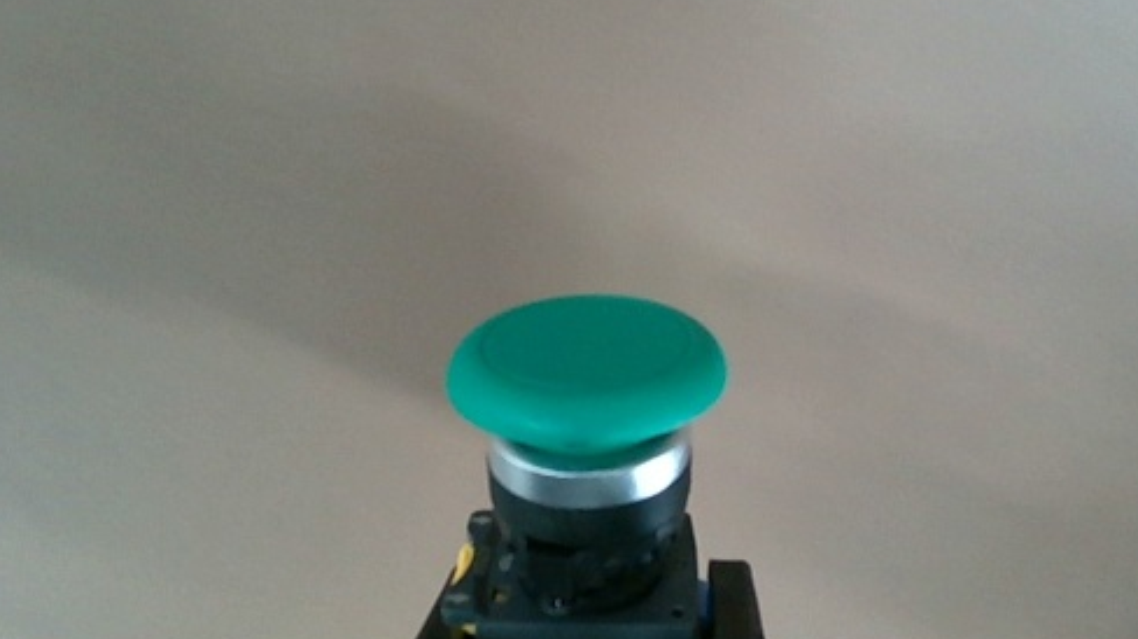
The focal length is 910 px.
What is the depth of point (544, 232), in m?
0.218
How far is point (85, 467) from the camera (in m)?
0.262
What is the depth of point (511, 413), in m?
0.126
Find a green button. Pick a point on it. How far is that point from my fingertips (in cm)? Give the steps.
Where the fingertips would meet: at (601, 613), depth ≈ 16.4 cm
Green button: at (574, 378), depth ≈ 13.0 cm
Ahead = object depth - fingertip depth = 13.0 - 16.4 = -3.4 cm
Right of the fingertips ≈ -0.2 cm
Down from the fingertips ≈ -4.7 cm
Total distance = √(ahead² + right² + down²) = √((-3.4)² + (-0.2)² + (-4.7)²) = 5.8 cm
